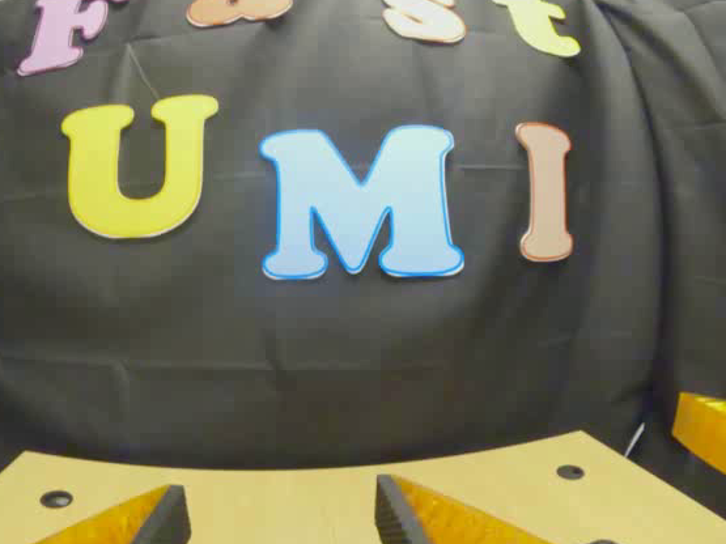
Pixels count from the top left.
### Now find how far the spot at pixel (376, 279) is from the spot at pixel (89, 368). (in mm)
~659 millimetres.

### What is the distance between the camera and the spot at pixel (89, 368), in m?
~0.728 metres.

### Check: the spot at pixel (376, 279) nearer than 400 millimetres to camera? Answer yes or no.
No.

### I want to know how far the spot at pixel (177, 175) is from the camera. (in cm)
~81.7 centimetres.

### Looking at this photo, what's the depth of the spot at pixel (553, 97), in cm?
~106.0 centimetres.

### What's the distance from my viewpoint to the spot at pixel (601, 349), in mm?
~1034 millimetres.

